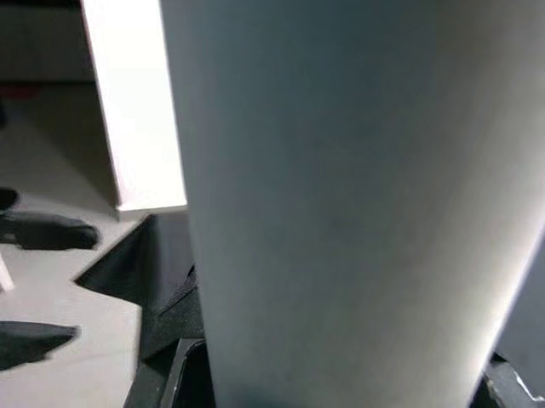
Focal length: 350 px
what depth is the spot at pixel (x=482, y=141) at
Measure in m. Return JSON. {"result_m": 0.042}
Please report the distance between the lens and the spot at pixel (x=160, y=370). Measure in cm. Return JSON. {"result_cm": 6.1}
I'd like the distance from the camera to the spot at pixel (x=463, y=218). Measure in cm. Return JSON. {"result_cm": 4.5}
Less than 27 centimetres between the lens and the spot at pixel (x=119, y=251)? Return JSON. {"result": false}
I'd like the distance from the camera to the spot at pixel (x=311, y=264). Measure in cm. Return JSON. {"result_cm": 4.9}
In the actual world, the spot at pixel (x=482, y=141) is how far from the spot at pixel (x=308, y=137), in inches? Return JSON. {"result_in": 0.8}
